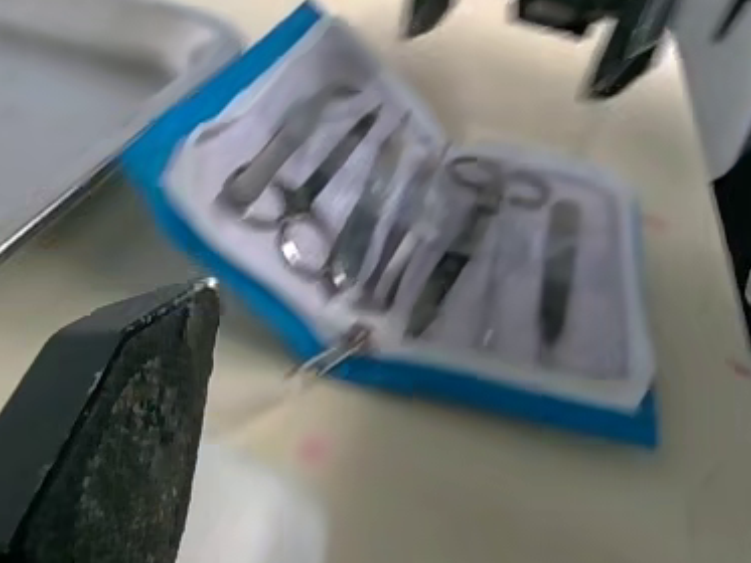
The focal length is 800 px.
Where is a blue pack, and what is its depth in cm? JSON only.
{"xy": [478, 268], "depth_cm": 28.8}
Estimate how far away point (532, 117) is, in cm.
42.5
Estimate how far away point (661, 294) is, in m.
0.302
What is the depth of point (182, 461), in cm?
8.7
